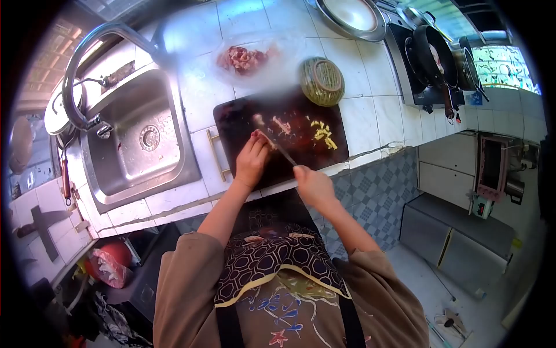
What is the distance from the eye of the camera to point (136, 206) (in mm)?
450

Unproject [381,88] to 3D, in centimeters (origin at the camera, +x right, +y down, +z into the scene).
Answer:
(37.0, -33.4, 51.8)

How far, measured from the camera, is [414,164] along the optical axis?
157.7 cm

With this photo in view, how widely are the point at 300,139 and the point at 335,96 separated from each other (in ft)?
0.529

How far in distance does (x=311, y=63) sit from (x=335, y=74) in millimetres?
75

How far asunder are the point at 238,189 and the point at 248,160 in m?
0.075

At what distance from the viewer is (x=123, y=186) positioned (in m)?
0.488

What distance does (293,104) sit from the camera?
46.1cm

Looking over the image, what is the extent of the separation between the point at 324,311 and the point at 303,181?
27.9cm

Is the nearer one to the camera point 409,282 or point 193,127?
point 193,127

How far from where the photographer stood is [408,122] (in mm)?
578

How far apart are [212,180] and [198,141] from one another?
0.389 feet

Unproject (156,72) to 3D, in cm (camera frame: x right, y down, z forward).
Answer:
(-39.6, -34.0, 38.8)

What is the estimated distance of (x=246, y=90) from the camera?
444mm

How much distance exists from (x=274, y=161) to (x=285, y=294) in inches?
16.05

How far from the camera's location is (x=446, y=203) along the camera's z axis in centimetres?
157.4

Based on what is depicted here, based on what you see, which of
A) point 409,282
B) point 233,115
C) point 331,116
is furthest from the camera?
point 409,282

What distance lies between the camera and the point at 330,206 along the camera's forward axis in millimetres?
400

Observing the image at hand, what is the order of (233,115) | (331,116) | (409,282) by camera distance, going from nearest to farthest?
(233,115) → (331,116) → (409,282)

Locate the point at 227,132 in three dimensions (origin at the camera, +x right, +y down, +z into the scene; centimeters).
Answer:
(-14.0, -12.2, 44.7)

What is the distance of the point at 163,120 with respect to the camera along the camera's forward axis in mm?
590
